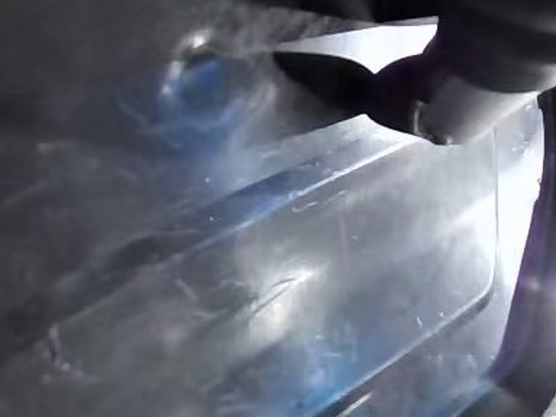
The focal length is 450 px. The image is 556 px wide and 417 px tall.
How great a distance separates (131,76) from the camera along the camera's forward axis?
7.7 cm

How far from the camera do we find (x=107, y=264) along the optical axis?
0.265 feet

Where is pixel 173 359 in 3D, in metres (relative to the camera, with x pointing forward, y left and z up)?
(0.091, 0.021, -0.031)

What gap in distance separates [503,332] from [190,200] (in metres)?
0.131

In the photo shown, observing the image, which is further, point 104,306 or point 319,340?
point 319,340

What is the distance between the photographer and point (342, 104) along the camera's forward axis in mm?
106

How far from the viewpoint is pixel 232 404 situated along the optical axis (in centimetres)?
10.2

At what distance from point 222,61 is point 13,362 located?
0.065 m

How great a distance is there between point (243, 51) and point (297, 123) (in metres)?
0.020

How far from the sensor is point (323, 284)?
0.369 ft

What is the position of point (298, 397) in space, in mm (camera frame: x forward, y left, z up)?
(113, -5, -46)

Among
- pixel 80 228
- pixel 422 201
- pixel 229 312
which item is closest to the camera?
pixel 80 228

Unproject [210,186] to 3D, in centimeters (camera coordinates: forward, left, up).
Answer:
(9.0, 1.4, 0.5)

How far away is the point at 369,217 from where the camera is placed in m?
0.118

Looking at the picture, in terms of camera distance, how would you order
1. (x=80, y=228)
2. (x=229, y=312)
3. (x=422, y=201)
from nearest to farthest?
1. (x=80, y=228)
2. (x=229, y=312)
3. (x=422, y=201)

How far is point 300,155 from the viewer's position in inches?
4.00

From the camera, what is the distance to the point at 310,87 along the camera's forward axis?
9.9 cm

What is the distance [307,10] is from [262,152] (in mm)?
31

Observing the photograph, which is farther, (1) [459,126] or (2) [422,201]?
(2) [422,201]

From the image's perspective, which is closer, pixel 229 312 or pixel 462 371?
pixel 229 312

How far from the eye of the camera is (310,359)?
0.113m

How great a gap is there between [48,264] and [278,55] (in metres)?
0.060
